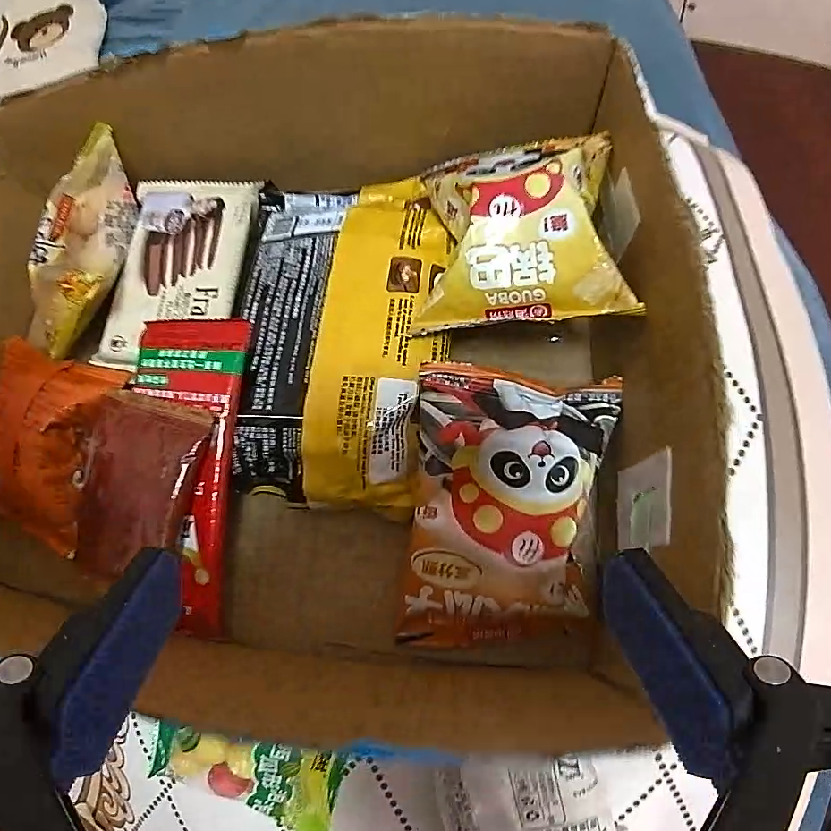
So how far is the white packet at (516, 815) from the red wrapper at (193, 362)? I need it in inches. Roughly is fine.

Approximately 10 inches.

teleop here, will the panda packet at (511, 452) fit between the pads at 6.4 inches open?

yes

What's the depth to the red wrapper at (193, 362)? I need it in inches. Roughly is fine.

10 inches, roughly.

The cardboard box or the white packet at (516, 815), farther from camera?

The cardboard box, I'd say.

